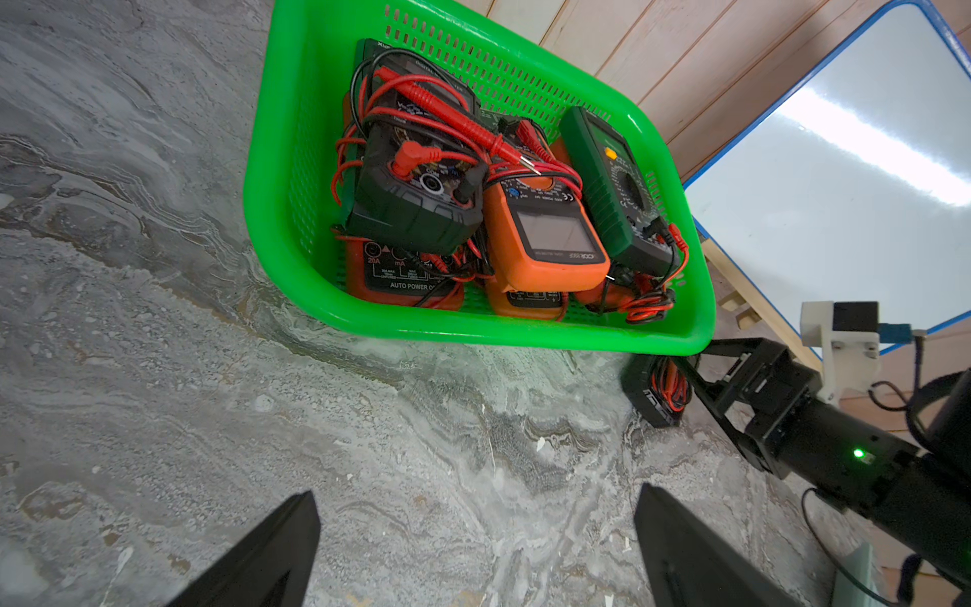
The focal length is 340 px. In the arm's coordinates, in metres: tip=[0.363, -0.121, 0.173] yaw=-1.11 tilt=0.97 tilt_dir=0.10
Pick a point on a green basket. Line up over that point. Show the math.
Green basket: at (524, 83)
Where the gripper would land: (367, 483)
Offset right in the picture ≈ 0.089 m
Offset up in the picture ≈ 0.320 m
Picture right, in the arm's axes = (cos(yaw), sin(yaw)) = (cos(-1.11), sin(-1.11)) = (0.445, -0.896)
Picture up, in the arm's axes = (-sin(yaw), cos(yaw)) = (0.896, 0.445)
Move = offset right · picture right + offset up · picture up = 0.089 · (0.445, -0.896) + 0.320 · (0.896, 0.445) = (0.326, 0.063) m
Goal = tip + move = (0.363, -0.121) + (0.326, 0.063) = (0.689, -0.058) m
Length of the move = √(0.326² + 0.063²) = 0.332 m
Lined up already (within 0.02 m)? 0.332 ≥ 0.02, so no
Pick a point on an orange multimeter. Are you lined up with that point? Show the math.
Orange multimeter: at (382, 276)
Where the gripper would land: (367, 483)
Offset right in the picture ≈ -0.013 m (measured parallel to the ground, though from here the point appears right of the landing spot)
Offset up in the picture ≈ 0.122 m
Picture right, in the arm's axes = (cos(yaw), sin(yaw)) = (cos(-1.11), sin(-1.11)) = (0.445, -0.896)
Picture up, in the arm's axes = (-sin(yaw), cos(yaw)) = (0.896, 0.445)
Move = offset right · picture right + offset up · picture up = -0.013 · (0.445, -0.896) + 0.122 · (0.896, 0.445) = (0.104, 0.066) m
Goal = tip + move = (0.363, -0.121) + (0.104, 0.066) = (0.467, -0.055) m
Length of the move = √(0.104² + 0.066²) = 0.123 m
Lined up (within 0.02 m)? 0.123 ≥ 0.02, so no
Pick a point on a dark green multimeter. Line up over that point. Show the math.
Dark green multimeter: at (618, 201)
Where the gripper would land: (367, 483)
Offset right in the picture ≈ 0.156 m
Offset up in the picture ≈ 0.196 m
Picture right, in the arm's axes = (cos(yaw), sin(yaw)) = (cos(-1.11), sin(-1.11)) = (0.445, -0.896)
Picture up, in the arm's axes = (-sin(yaw), cos(yaw)) = (0.896, 0.445)
Move = offset right · picture right + offset up · picture up = 0.156 · (0.445, -0.896) + 0.196 · (0.896, 0.445) = (0.245, -0.053) m
Goal = tip + move = (0.363, -0.121) + (0.245, -0.053) = (0.608, -0.174) m
Length of the move = √(0.245² + (-0.053)²) = 0.251 m
Lined up already (within 0.02 m)? 0.251 ≥ 0.02, so no
